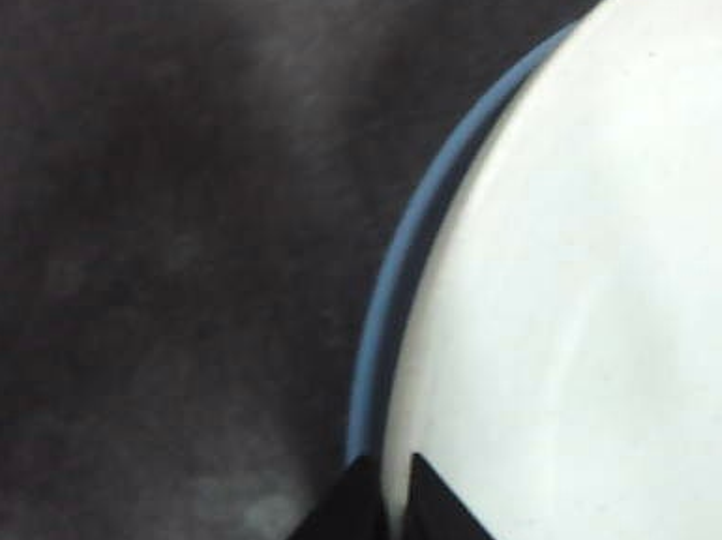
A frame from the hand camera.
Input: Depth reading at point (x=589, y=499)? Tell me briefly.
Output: Approximately 15.9 cm.
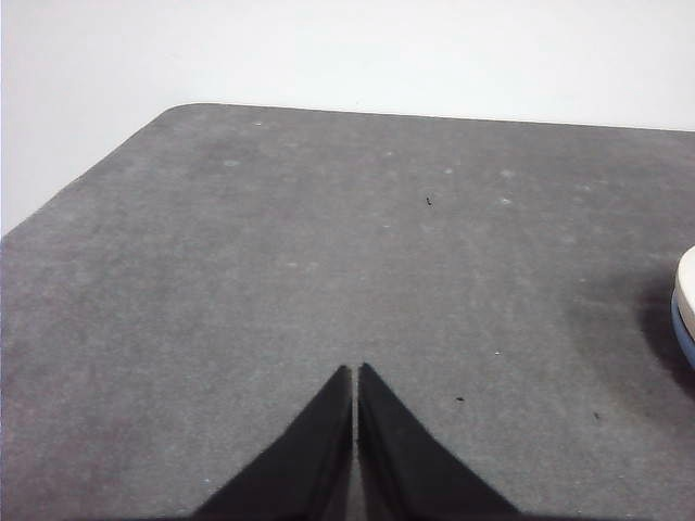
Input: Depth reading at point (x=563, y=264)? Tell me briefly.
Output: Approximately 39.3 cm.
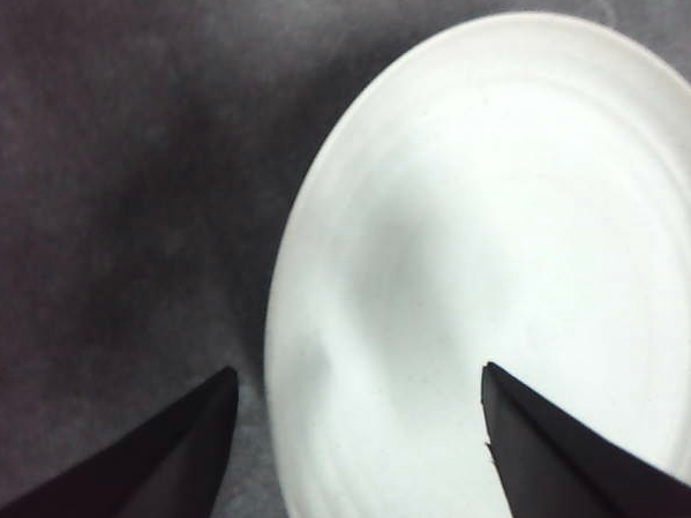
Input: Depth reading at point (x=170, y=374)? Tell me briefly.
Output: Approximately 15.8 cm.
